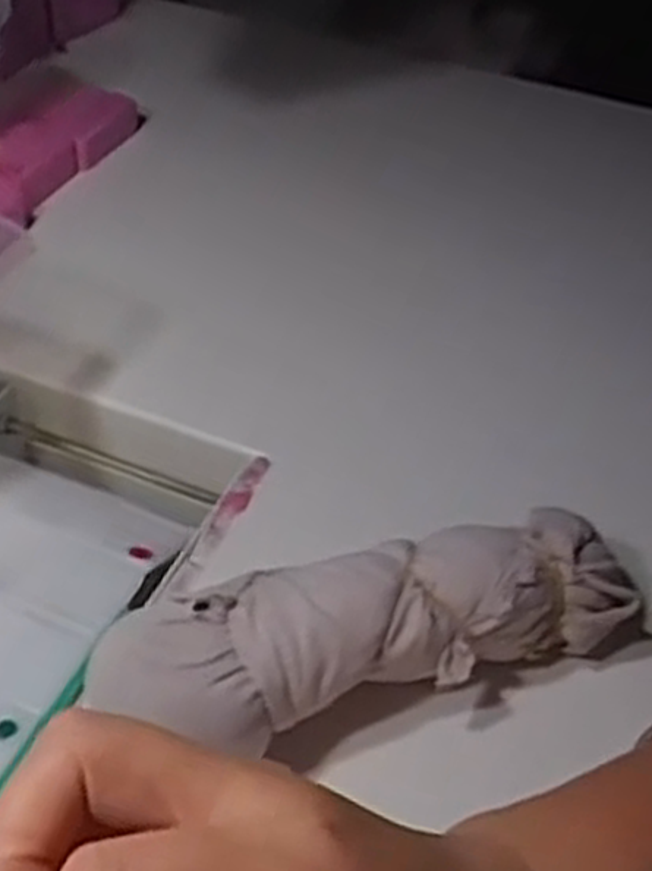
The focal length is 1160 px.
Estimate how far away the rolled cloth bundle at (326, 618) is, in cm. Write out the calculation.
Endpoints: (78, 703), (606, 546)
True size ≈ 20.2 cm
Apparent size = √((606 - 78)² + (703 - 546)²) = 551 px
Depth = focal length × true size / apparent size = 1160 × 20.2 / 551 = 42.5 cm
